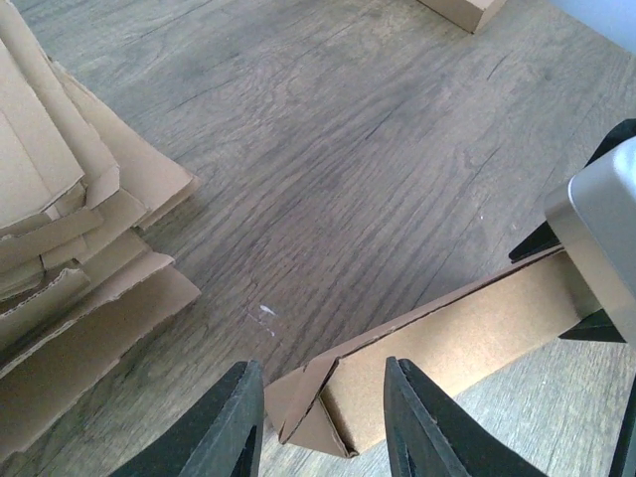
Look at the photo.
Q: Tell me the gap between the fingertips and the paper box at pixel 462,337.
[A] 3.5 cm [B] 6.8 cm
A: [B]
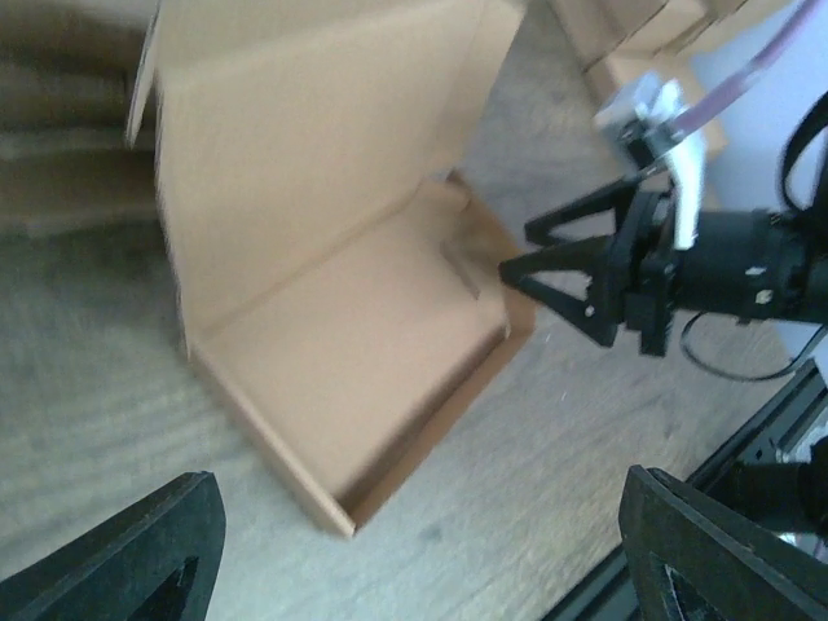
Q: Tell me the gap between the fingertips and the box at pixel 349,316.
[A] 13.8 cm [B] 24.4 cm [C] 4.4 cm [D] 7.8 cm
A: [B]
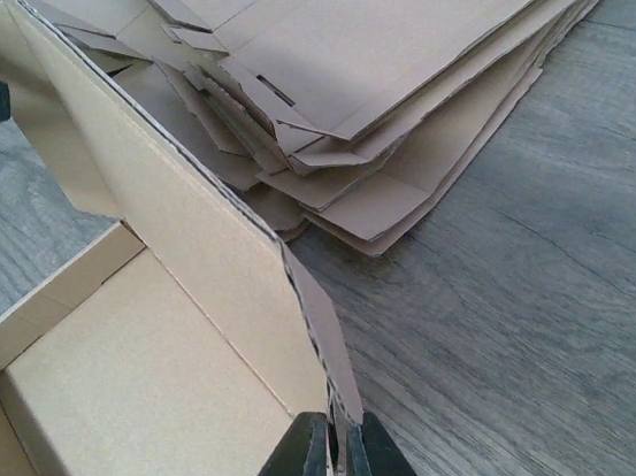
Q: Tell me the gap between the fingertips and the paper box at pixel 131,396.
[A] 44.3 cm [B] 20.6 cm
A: [B]
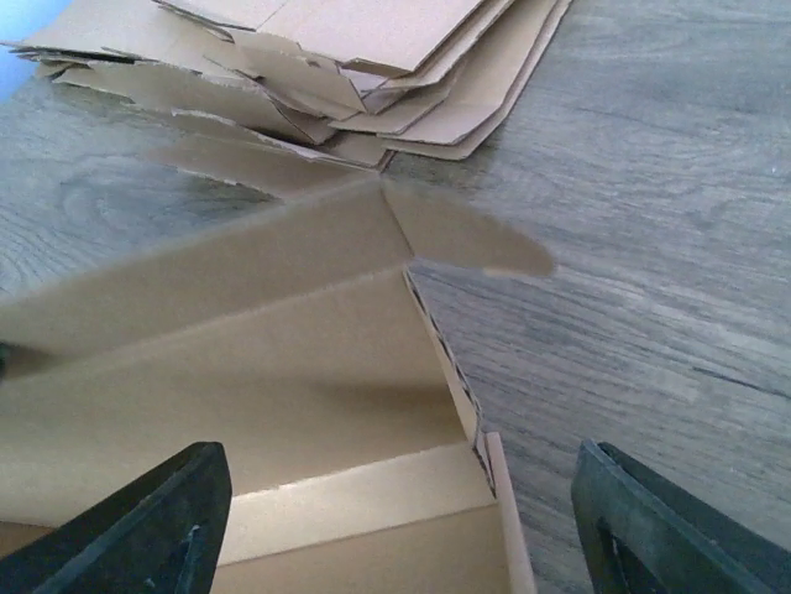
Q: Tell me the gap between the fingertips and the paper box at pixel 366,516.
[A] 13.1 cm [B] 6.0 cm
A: [A]
